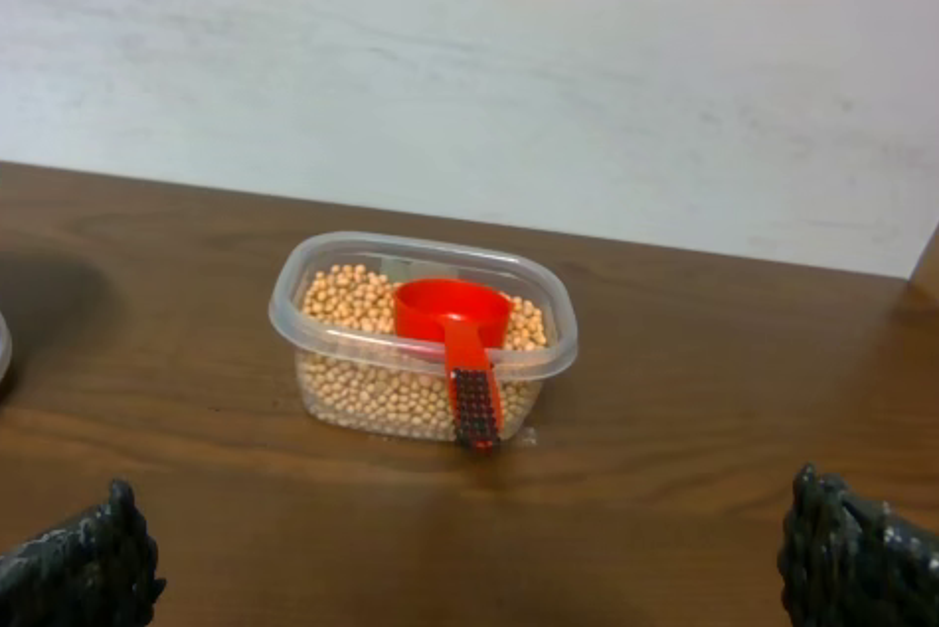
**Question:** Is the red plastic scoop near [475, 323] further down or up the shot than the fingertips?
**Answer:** up

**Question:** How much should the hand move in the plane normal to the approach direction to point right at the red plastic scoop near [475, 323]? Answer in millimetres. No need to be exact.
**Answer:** right by 9, down by 64

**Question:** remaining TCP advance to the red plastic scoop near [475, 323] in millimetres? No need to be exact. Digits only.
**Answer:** 220

